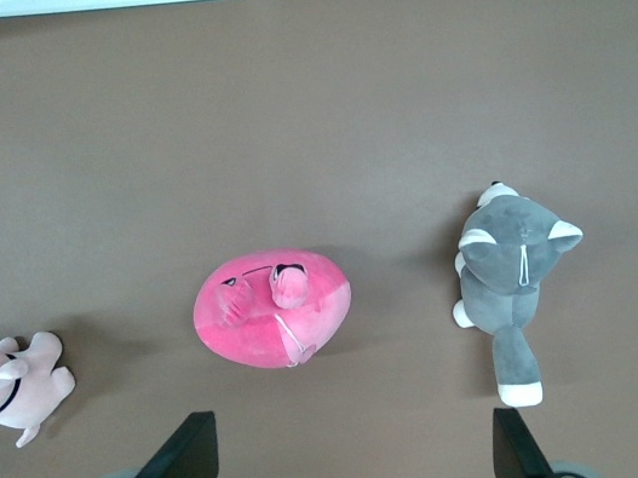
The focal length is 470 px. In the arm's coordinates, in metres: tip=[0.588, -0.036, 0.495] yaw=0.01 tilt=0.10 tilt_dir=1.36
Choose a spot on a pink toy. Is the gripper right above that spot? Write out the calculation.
Pink toy: at (269, 309)
Spot straight below the gripper: (368, 282)
Gap right in the image ≈ -0.105 m
Gap up in the image ≈ -0.012 m
Image right, in the arm's axes = (cos(yaw), sin(yaw)) = (cos(0.01), sin(0.01)) = (1.000, 0.010)
Image up, in the arm's axes = (-sin(yaw), cos(yaw)) = (-0.010, 1.000)
Move = gap right × image right + gap up × image up = -0.105 × (1.000, 0.010) + (-0.012) × (-0.010, 1.000) = (-0.105, -0.013) m
New position = tip + move = (0.588, -0.036) + (-0.105, -0.013) = (0.483, -0.049) m
Length of the move = √((-0.105)² + (-0.013)²) = 0.106 m
Lined up (within 0.02 m)? 0.106 ≥ 0.02, so no
